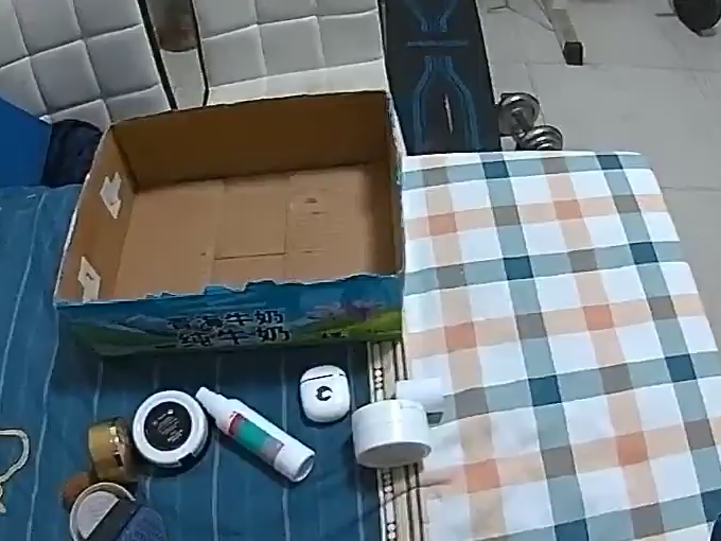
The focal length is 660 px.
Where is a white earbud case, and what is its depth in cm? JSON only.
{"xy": [324, 390], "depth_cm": 60.2}
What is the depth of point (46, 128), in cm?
107.1
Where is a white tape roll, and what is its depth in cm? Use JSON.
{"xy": [392, 429], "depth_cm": 54.1}
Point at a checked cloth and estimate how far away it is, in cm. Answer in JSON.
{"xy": [548, 405], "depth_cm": 61.1}
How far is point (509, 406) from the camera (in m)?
0.610
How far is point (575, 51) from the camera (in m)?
2.010
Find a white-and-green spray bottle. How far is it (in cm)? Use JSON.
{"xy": [256, 432], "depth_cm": 56.6}
